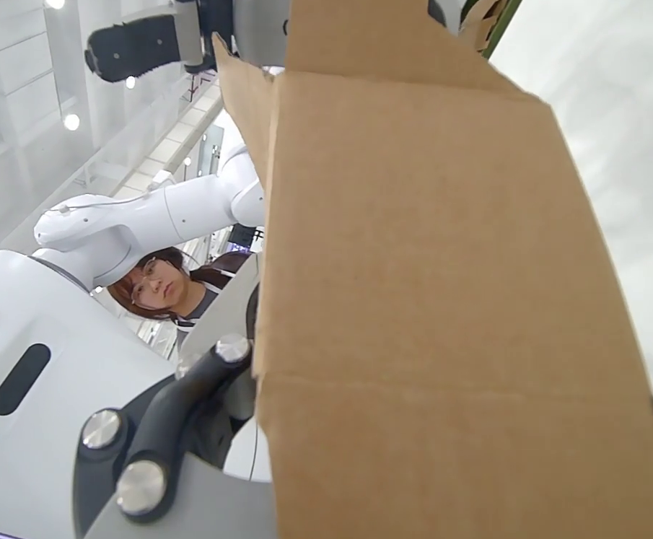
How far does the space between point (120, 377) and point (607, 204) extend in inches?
19.28

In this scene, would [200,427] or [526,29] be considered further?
[526,29]

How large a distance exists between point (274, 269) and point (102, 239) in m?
0.536

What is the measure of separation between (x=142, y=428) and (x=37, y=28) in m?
5.641

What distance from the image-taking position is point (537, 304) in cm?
6.7

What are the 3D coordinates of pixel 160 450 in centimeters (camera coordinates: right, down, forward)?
(-3.0, 3.3, 6.0)

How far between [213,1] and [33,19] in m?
5.474

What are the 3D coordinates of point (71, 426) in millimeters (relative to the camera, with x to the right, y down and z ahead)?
(-249, 154, 306)

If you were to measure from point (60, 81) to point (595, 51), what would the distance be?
19.094 ft

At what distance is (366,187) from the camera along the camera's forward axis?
0.069m

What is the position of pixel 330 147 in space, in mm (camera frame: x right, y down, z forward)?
(0, -25, 71)

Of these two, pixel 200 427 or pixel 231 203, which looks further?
pixel 231 203

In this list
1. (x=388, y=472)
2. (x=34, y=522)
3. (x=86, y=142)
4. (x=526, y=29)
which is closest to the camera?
(x=388, y=472)

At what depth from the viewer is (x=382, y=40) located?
0.083 metres

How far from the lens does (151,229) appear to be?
0.514m

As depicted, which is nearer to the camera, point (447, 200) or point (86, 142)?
point (447, 200)

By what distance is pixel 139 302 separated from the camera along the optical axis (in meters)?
0.885

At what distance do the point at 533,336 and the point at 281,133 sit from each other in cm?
6.1

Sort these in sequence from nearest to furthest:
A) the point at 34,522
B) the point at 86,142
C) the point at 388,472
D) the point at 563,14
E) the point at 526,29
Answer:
the point at 388,472, the point at 34,522, the point at 563,14, the point at 526,29, the point at 86,142

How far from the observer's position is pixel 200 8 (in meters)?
0.140

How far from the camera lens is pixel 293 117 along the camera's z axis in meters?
0.072

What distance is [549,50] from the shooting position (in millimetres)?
385

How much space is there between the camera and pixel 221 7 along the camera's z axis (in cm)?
14.4
